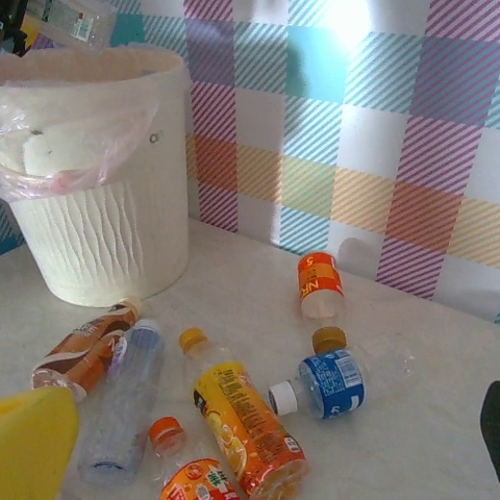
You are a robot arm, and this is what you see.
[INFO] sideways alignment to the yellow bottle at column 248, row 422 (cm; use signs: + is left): +2.5
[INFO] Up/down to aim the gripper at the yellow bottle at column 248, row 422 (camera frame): down
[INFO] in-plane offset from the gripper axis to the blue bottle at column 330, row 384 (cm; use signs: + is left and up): (-5.4, -22.4)
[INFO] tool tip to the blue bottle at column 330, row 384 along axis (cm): 23.6
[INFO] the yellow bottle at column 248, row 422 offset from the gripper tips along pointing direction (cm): 19.1
